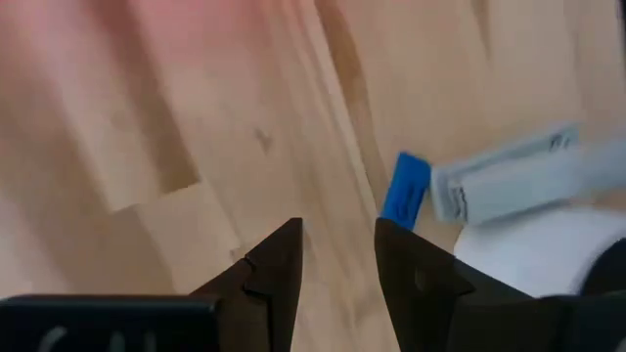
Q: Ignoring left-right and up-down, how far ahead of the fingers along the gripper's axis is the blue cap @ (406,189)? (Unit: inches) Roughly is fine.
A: 4 in
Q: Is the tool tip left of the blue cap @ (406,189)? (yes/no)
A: yes
